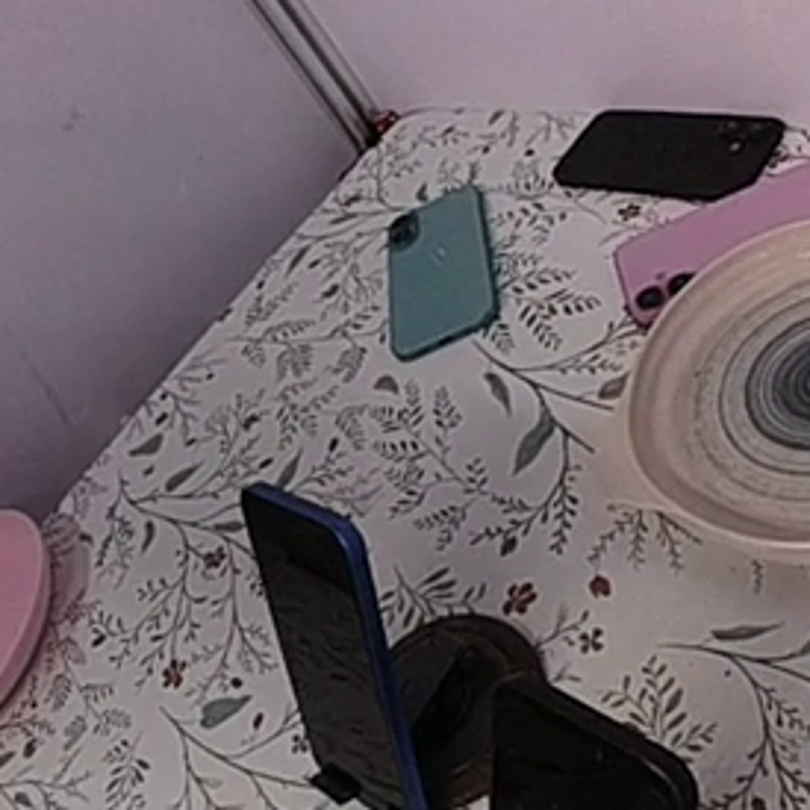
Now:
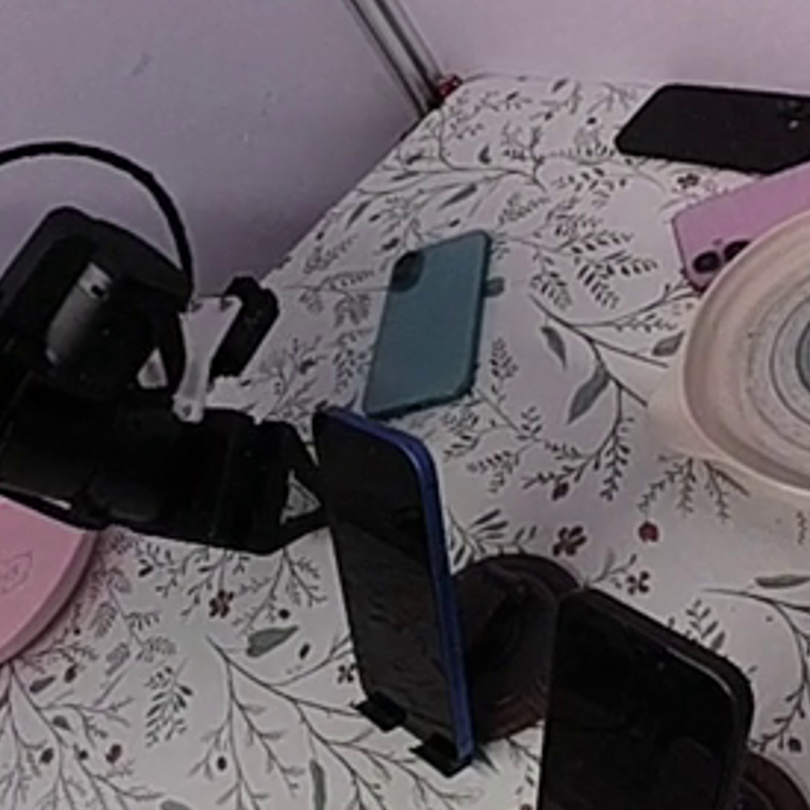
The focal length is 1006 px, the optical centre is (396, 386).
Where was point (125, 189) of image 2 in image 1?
[63, 244]
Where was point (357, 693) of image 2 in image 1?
[311, 765]
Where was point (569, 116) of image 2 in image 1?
[507, 149]
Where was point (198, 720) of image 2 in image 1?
[156, 794]
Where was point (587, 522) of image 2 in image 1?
[537, 578]
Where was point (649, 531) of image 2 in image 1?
[601, 585]
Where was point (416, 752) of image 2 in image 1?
out of view
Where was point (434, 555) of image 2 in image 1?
[370, 634]
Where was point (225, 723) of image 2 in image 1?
[183, 797]
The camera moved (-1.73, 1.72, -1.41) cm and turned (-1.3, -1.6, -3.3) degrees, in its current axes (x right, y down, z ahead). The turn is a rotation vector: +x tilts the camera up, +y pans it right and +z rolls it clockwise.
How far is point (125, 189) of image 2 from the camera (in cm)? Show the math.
Match in image 1: (63, 244)
Lens distortion: too large to triangulate
Depth by eye ≈ 76.6 cm
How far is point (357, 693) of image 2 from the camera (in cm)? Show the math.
Match in image 1: (311, 765)
Lens distortion: too large to triangulate
Depth by eye ≈ 46.1 cm
